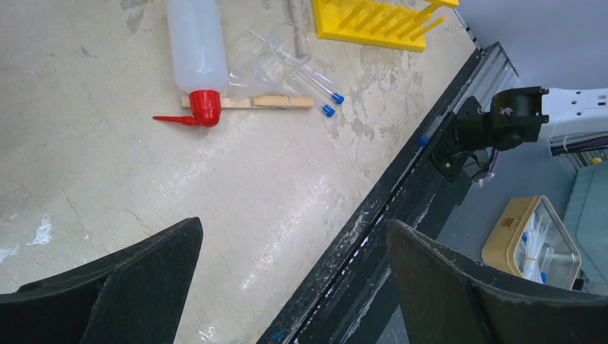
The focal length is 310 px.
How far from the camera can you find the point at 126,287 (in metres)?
0.09

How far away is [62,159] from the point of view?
0.31 m

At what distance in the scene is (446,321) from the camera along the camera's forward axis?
0.279ft

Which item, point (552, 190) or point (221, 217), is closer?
point (221, 217)

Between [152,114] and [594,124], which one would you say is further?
[594,124]

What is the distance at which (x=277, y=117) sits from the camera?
16.82 inches

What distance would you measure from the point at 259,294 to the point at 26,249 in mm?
238

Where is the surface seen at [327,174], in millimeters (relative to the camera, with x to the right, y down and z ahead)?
(28, 2, 453)

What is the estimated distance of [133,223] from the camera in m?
0.33

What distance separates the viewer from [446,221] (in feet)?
1.81

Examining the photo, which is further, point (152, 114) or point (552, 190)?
point (552, 190)

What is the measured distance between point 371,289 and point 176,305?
0.39 meters

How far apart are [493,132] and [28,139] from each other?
604 mm

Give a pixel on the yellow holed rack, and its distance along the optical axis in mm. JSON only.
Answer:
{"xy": [380, 25], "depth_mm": 499}

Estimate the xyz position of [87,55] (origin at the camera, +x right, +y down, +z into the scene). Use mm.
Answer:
(-238, -127, 330)

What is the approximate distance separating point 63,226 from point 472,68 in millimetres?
758

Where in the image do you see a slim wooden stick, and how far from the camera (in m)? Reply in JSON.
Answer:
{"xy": [251, 102], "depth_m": 0.404}

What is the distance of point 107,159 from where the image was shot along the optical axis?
0.33 m

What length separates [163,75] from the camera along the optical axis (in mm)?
364
